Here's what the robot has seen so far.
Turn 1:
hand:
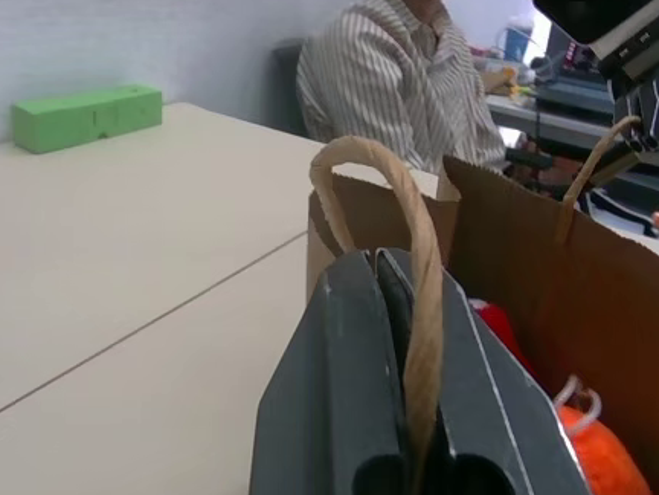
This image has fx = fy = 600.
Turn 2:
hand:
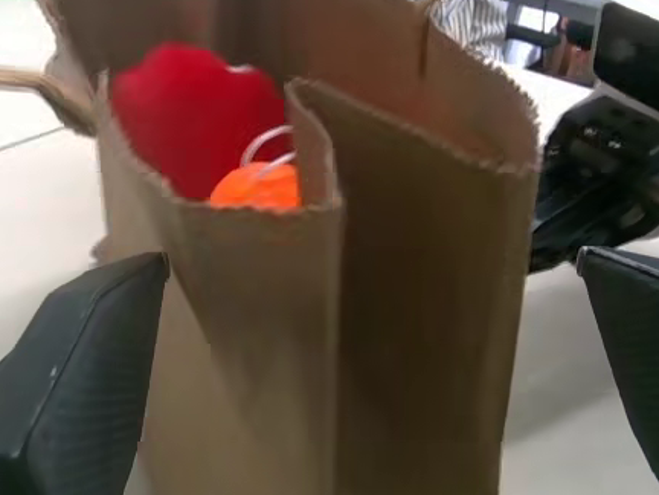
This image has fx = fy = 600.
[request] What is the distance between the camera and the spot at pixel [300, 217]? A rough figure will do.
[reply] About 8 cm
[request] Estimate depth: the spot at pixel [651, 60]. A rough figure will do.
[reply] About 21 cm
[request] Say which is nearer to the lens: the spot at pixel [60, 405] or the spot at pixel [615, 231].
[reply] The spot at pixel [60, 405]
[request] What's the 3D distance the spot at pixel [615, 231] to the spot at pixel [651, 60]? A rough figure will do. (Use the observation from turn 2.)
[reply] About 6 cm
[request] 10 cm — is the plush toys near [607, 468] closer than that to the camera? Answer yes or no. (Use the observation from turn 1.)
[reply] No
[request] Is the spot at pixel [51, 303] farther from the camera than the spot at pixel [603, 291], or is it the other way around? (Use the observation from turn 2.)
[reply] The spot at pixel [603, 291]
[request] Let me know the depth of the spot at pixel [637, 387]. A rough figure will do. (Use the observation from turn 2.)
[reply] About 9 cm
